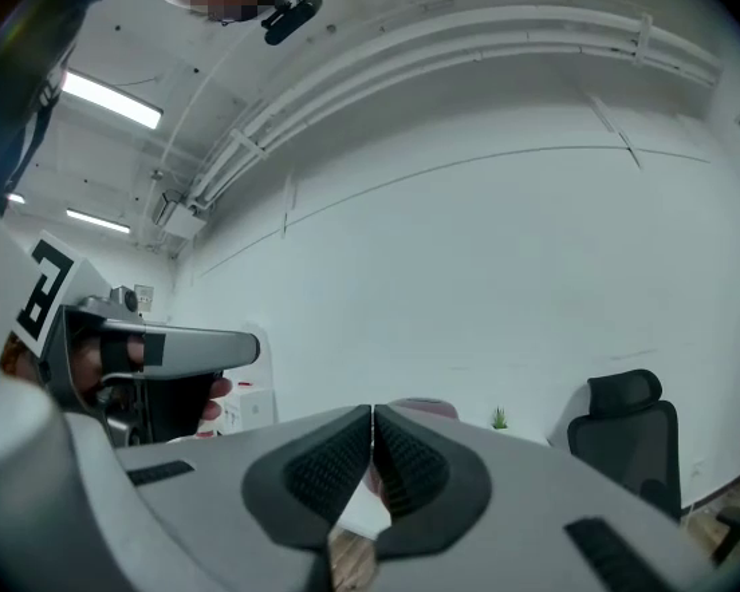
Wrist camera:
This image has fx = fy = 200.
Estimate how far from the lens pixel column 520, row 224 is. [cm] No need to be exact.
81 cm

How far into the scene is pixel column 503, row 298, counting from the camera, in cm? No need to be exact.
80 cm

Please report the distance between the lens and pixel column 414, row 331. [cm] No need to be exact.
96 cm

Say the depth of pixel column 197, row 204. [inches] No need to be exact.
76 in

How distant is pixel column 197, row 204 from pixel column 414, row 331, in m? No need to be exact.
2.85 m

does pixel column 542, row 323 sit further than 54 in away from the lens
no

